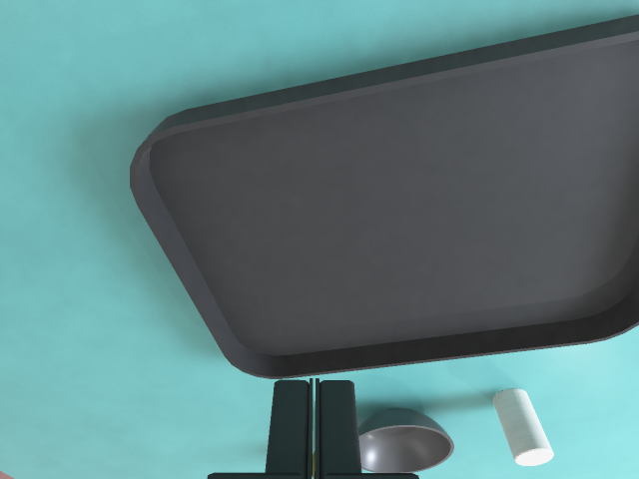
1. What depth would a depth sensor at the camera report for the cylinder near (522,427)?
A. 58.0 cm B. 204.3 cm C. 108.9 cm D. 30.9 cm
D.
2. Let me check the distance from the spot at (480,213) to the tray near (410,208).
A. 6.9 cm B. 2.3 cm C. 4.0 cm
C.
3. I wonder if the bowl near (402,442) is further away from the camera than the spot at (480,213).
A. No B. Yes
B.
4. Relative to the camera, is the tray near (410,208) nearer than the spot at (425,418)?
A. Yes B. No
A.
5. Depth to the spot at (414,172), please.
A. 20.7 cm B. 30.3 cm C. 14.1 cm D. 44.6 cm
A.
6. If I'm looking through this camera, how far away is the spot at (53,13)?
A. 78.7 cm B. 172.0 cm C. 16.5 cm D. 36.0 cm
C.
